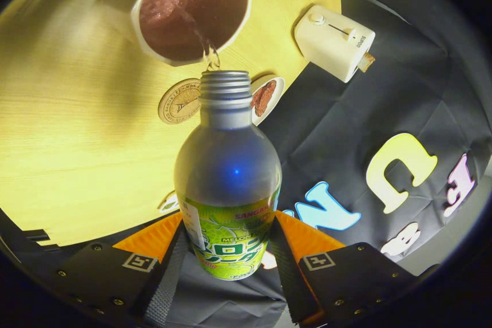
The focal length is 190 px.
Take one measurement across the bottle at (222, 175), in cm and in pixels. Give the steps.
Actual span ≈ 5.7 cm
Edges: (174, 175), (281, 175)
Apparent span = 281 - 174 = 107 px
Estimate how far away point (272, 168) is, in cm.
9.3
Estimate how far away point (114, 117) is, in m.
0.206
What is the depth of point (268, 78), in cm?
38.5
